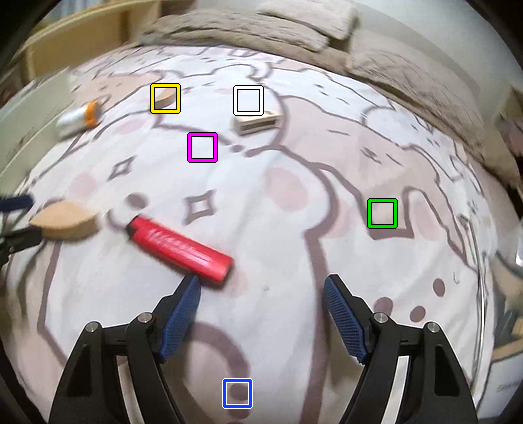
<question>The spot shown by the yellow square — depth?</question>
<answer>Approximately 0.227 metres.</answer>
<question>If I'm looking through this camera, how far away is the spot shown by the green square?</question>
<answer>Roughly 0.175 metres.</answer>
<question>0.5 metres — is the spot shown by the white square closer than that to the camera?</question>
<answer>yes</answer>
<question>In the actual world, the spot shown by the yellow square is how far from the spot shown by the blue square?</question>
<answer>That's roughly 0.339 metres.</answer>
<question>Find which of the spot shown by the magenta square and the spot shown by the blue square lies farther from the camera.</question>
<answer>The spot shown by the magenta square sits farther back.</answer>
